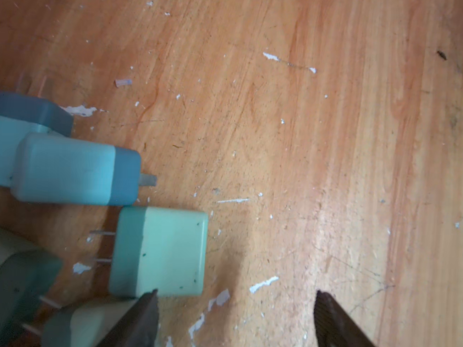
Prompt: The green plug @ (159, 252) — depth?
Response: The distance from the camera to the green plug @ (159, 252) is 0.118 m.

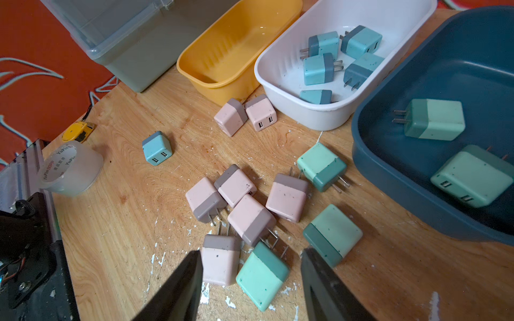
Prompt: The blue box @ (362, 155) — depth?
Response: The distance from the camera to the blue box @ (362, 155) is 0.182 m.

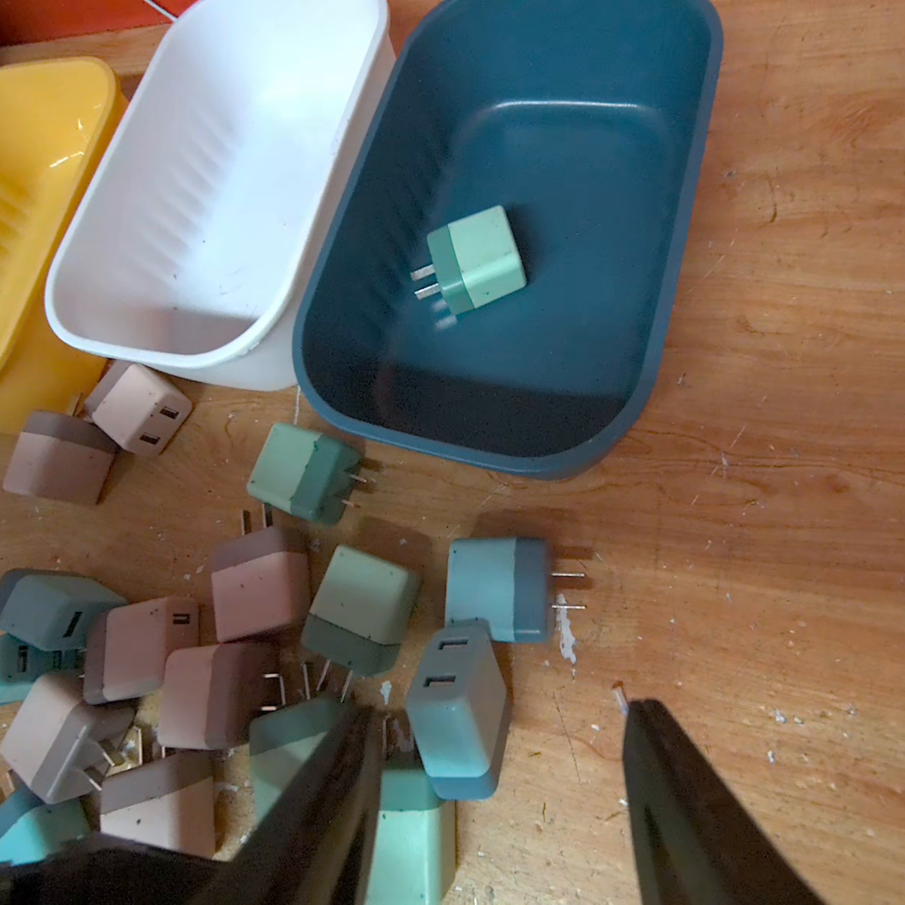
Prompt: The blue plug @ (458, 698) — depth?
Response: The distance from the camera to the blue plug @ (458, 698) is 0.185 m.

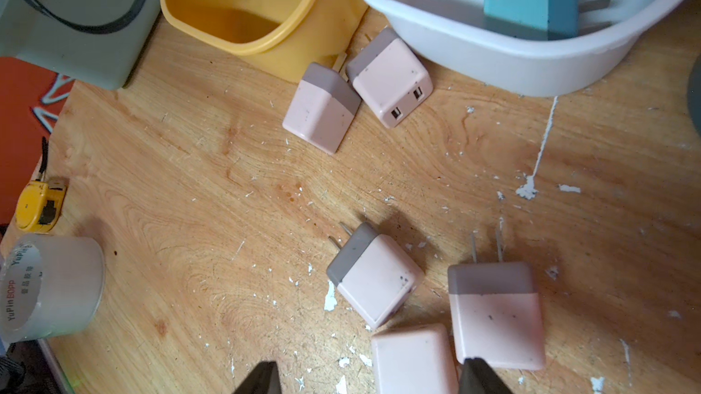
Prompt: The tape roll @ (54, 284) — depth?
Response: The distance from the camera to the tape roll @ (54, 284) is 0.288 m.

